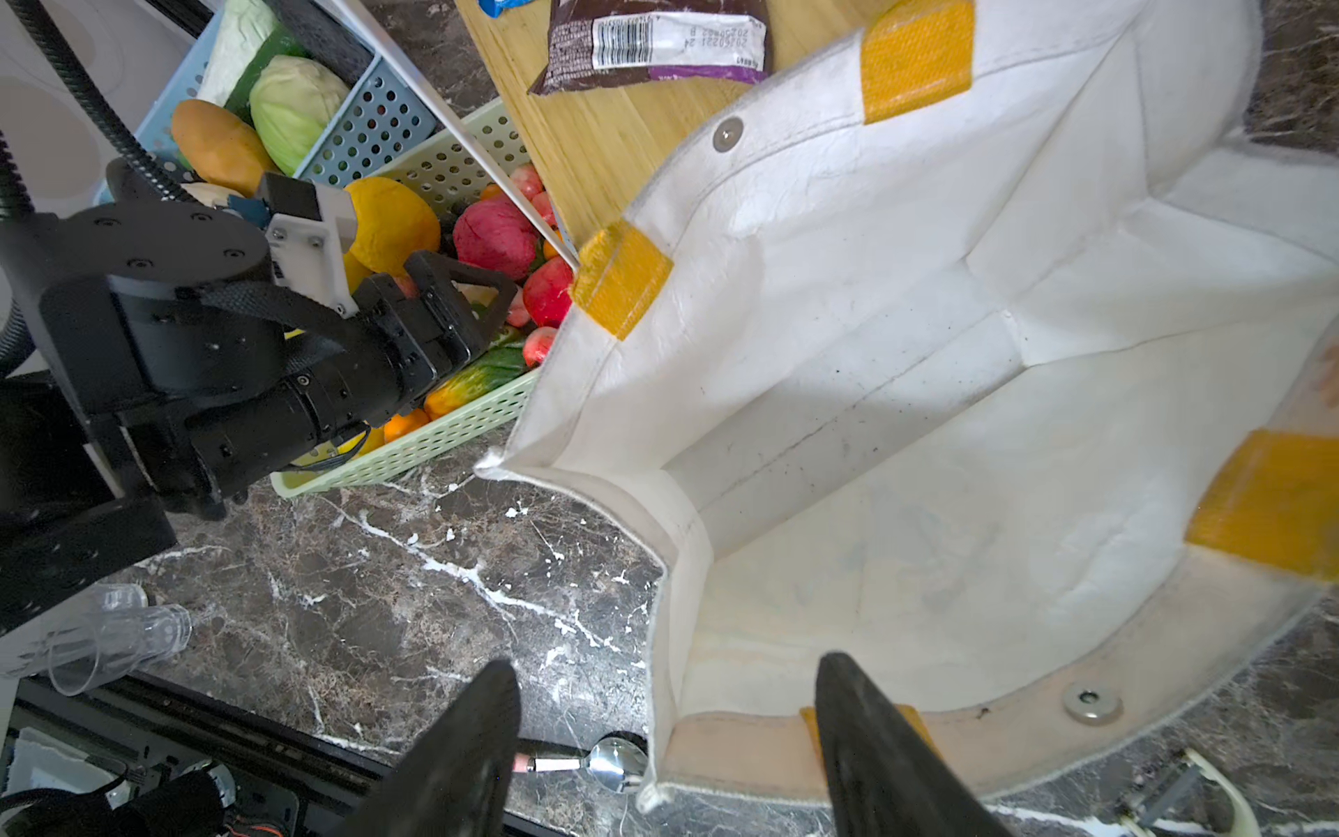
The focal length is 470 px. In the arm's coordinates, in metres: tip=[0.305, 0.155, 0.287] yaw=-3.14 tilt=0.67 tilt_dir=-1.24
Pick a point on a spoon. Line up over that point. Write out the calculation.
Spoon: pixel (615, 761)
Where the gripper would land: (752, 545)
Error right in the image: about -0.105 m
Error up in the image: about -0.147 m
Image right, in the arm's axes = (cos(yaw), sin(yaw)) = (cos(-3.14), sin(-3.14)) = (-1.000, -0.002)
Image up, in the arm's axes = (-sin(yaw), cos(yaw)) = (0.002, -1.000)
Move = error right * image right + error up * image up = -0.105 * (-1.000, -0.002) + (-0.147) * (0.002, -1.000) = (0.105, 0.147) m
New position = tip + move = (0.305, 0.155) + (0.105, 0.147) = (0.410, 0.302) m
Length of the move = sqrt(0.105^2 + 0.147^2) = 0.181 m
Lined up before the move (within 0.02 m)? 0.181 >= 0.02, so no
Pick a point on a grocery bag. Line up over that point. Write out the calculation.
Grocery bag: pixel (905, 436)
Where the gripper would land: (752, 545)
Error right in the image: about 0.112 m
Error up in the image: about 0.075 m
Image right, in the arm's axes = (cos(yaw), sin(yaw)) = (cos(-3.14), sin(-3.14)) = (-1.000, -0.002)
Image up, in the arm's axes = (-sin(yaw), cos(yaw)) = (0.002, -1.000)
Move = error right * image right + error up * image up = 0.112 * (-1.000, -0.002) + 0.075 * (0.002, -1.000) = (-0.112, -0.075) m
New position = tip + move = (0.305, 0.155) + (-0.112, -0.075) = (0.193, 0.080) m
Length of the move = sqrt((-0.112)^2 + (-0.075)^2) = 0.135 m
Lined up before the move (within 0.02 m)? 0.135 >= 0.02, so no
